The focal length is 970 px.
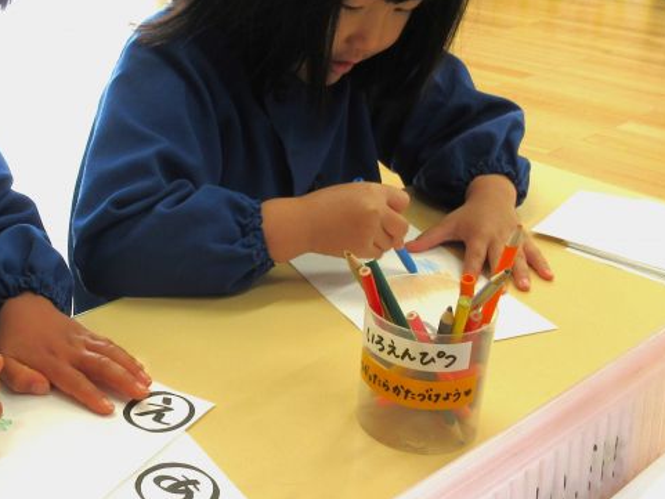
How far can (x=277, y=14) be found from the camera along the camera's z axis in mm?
897

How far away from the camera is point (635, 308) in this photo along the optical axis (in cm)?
86

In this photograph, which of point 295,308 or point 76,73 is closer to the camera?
point 295,308

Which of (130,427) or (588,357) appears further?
(588,357)

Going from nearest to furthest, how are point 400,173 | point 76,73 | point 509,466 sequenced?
point 509,466 < point 400,173 < point 76,73

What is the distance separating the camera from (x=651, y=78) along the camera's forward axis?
3253 millimetres

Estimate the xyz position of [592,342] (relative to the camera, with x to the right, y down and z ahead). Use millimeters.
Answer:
(200, 72, 798)

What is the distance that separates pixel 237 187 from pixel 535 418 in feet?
1.79

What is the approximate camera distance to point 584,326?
821 millimetres

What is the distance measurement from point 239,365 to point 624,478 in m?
0.26

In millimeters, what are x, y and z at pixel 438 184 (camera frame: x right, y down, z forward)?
(115, -72, 1100)

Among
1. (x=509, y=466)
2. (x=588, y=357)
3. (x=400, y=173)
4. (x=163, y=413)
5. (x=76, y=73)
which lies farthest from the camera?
(x=76, y=73)

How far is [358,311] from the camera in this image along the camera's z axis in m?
0.80

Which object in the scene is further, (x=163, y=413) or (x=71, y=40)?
(x=71, y=40)

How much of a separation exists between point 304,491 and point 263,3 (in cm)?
49

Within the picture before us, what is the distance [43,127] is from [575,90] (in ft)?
5.25

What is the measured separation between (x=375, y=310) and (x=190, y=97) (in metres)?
0.40

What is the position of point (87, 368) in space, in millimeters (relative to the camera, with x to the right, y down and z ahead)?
(-168, 82, 654)

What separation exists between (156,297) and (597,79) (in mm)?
2657

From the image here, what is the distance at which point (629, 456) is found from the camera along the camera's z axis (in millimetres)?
653

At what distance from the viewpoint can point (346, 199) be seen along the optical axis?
0.84 meters

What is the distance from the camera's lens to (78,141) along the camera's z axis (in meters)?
2.49

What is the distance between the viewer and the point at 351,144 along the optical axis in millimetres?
1141
